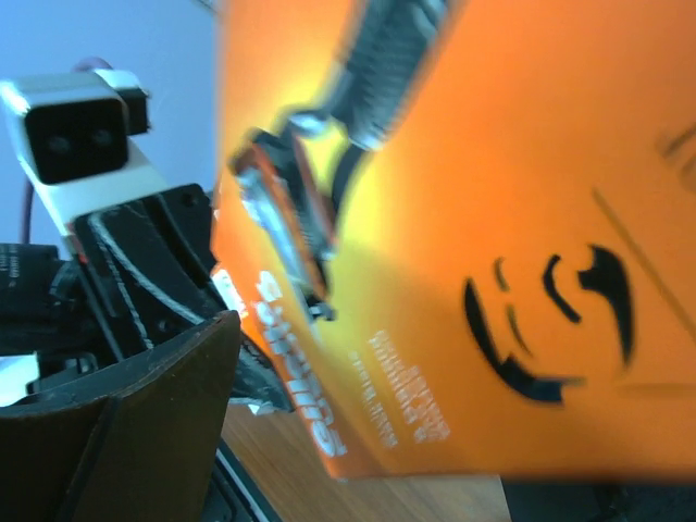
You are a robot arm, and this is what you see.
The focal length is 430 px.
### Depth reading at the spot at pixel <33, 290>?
23.5 centimetres

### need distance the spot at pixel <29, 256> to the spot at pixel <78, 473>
23.4 centimetres

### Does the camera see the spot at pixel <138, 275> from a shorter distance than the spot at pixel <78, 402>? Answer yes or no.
no

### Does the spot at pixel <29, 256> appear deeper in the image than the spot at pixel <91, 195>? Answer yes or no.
yes

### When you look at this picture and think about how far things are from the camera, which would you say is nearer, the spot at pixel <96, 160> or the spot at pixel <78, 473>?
the spot at pixel <78, 473>

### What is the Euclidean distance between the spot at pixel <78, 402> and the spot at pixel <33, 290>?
21.5 centimetres

